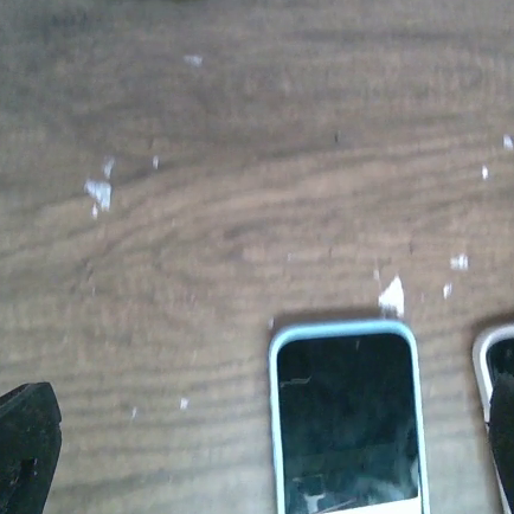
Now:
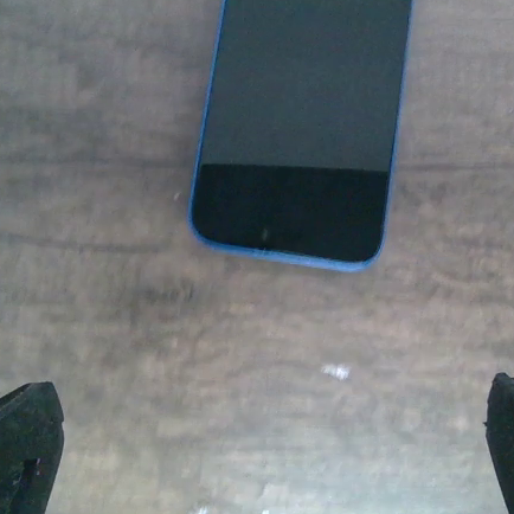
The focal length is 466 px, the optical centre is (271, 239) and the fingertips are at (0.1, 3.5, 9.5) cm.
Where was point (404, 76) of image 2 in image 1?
out of view
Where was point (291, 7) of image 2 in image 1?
out of view
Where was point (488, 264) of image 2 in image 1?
out of view
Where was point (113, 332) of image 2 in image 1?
[32, 48]
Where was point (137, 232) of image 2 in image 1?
out of view
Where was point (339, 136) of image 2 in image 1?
out of view
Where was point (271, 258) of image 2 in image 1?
out of view
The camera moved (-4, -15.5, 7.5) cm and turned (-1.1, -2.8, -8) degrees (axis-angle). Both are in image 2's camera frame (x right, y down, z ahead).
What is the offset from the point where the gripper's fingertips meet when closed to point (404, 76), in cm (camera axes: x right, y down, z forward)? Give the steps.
In image 1: out of view, so can't triangulate
Depth by eye ≈ 18.0 cm
Right of the camera = (x - centre x) · depth / focal length = (404 - 271) · 18.0 / 466 = 5.1 cm
Down from the camera = (y - centre y) · depth / focal length = (76 - 239) · 18.0 / 466 = -6.3 cm
Offset = (right, down, depth) - fingertips = (5.1, -6.3, 18.0) - (0.1, 3.5, 9.5) = (5.0, -9.8, 8.5) cm
Is that point where the fingertips would close? no
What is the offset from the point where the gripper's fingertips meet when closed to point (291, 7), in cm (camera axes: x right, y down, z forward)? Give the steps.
In image 1: out of view, so can't triangulate
Depth by eye ≈ 17.1 cm
Right of the camera = (x - centre x) · depth / focal length = (291 - 271) · 17.1 / 466 = 0.7 cm
Down from the camera = (y - centre y) · depth / focal length = (7 - 239) · 17.1 / 466 = -8.5 cm
Offset = (right, down, depth) - fingertips = (0.7, -8.5, 17.1) - (0.1, 3.5, 9.5) = (0.6, -12.0, 7.6) cm
Is that point where the fingertips would close? no
